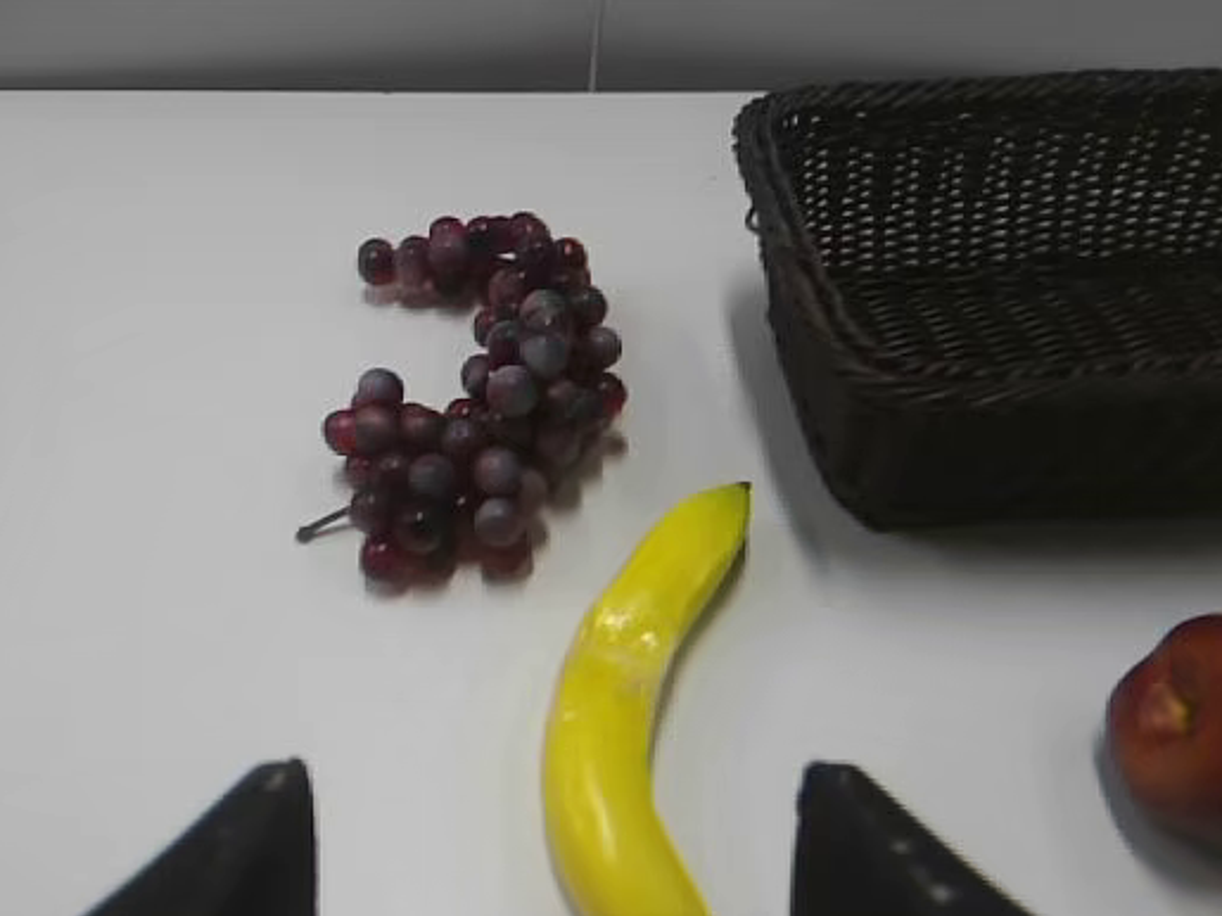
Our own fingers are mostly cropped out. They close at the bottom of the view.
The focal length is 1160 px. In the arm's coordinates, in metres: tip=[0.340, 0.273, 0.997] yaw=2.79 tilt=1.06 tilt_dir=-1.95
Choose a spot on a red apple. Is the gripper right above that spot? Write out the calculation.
Red apple: at (1201, 722)
Where the gripper would land: below the picture
Offset right in the picture ≈ 0.205 m
Offset up in the picture ≈ 0.133 m
Picture right, in the arm's axes = (cos(yaw), sin(yaw)) = (cos(2.79), sin(2.79)) = (-0.939, 0.344)
Picture up, in the arm's axes = (-sin(yaw), cos(yaw)) = (-0.344, -0.939)
Move = offset right × picture right + offset up × picture up = 0.205 × (-0.939, 0.344) + 0.133 × (-0.344, -0.939) = (-0.238, -0.054) m
New position = tip + move = (0.340, 0.273) + (-0.238, -0.054) = (0.102, 0.219) m
Distance to move = √((-0.238)² + (-0.054)²) = 0.244 m
Lined up (within 0.02 m)? 0.244 ≥ 0.02, so no
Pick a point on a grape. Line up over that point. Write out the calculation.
Grape: at (475, 392)
Where the gripper would land: below the picture
Offset right in the picture ≈ -0.017 m
Offset up in the picture ≈ 0.305 m
Picture right, in the arm's axes = (cos(yaw), sin(yaw)) = (cos(2.79), sin(2.79)) = (-0.939, 0.344)
Picture up, in the arm's axes = (-sin(yaw), cos(yaw)) = (-0.344, -0.939)
Move = offset right × picture right + offset up × picture up = -0.017 × (-0.939, 0.344) + 0.305 × (-0.344, -0.939) = (-0.089, -0.292) m
New position = tip + move = (0.340, 0.273) + (-0.089, -0.292) = (0.251, -0.019) m
Distance to move = √((-0.089)² + (-0.292)²) = 0.305 m
Lined up to begin with (within 0.02 m)? 0.305 ≥ 0.02, so no
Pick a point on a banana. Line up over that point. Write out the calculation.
Banana: at (634, 727)
Where the gripper would land: below the picture
Offset right in the picture ≈ 0.040 m
Offset up in the picture ≈ 0.143 m
Picture right, in the arm's axes = (cos(yaw), sin(yaw)) = (cos(2.79), sin(2.79)) = (-0.939, 0.344)
Picture up, in the arm's axes = (-sin(yaw), cos(yaw)) = (-0.344, -0.939)
Move = offset right × picture right + offset up × picture up = 0.040 × (-0.939, 0.344) + 0.143 × (-0.344, -0.939) = (-0.087, -0.121) m
New position = tip + move = (0.340, 0.273) + (-0.087, -0.121) = (0.253, 0.152) m
Distance to move = √((-0.087)² + (-0.121)²) = 0.149 m
Lined up to begin with (within 0.02 m)? 0.149 ≥ 0.02, so no
